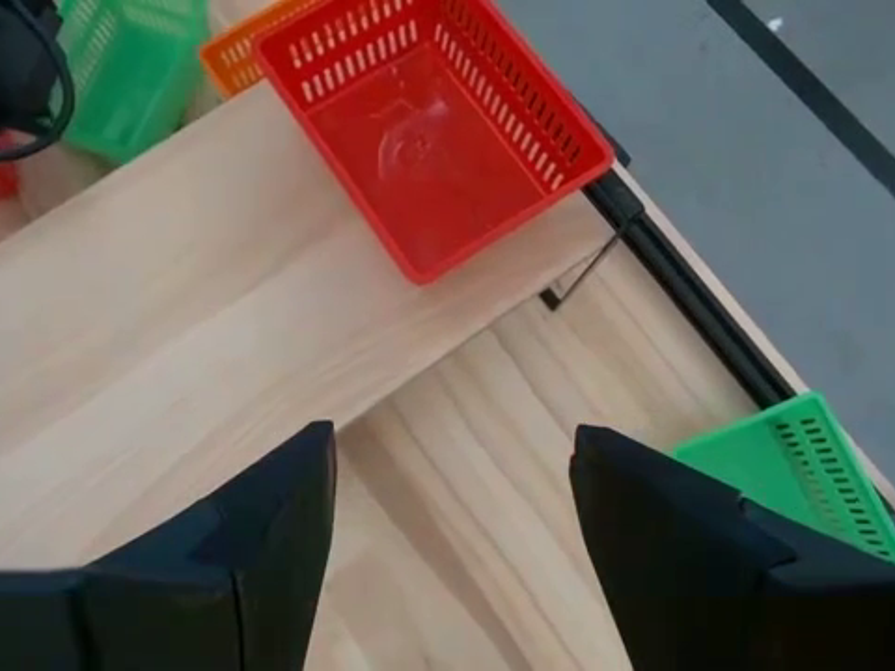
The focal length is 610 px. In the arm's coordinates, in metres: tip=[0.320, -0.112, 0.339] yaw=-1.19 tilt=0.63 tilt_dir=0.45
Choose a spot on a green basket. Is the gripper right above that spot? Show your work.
Green basket: at (778, 455)
Where the gripper would land: (439, 488)
Gap right in the image ≈ 0.253 m
Gap up in the image ≈ 0.024 m
Image right, in the arm's axes = (cos(yaw), sin(yaw)) = (cos(-1.19), sin(-1.19)) = (0.372, -0.928)
Image up, in the arm's axes = (-sin(yaw), cos(yaw)) = (0.928, 0.372)
Move = gap right × image right + gap up × image up = 0.253 × (0.372, -0.928) + 0.024 × (0.928, 0.372) = (0.116, -0.226) m
New position = tip + move = (0.320, -0.112) + (0.116, -0.226) = (0.436, -0.338) m
Distance to move = √(0.116² + (-0.226)²) = 0.254 m
Lined up (within 0.02 m)? 0.254 ≥ 0.02, so no
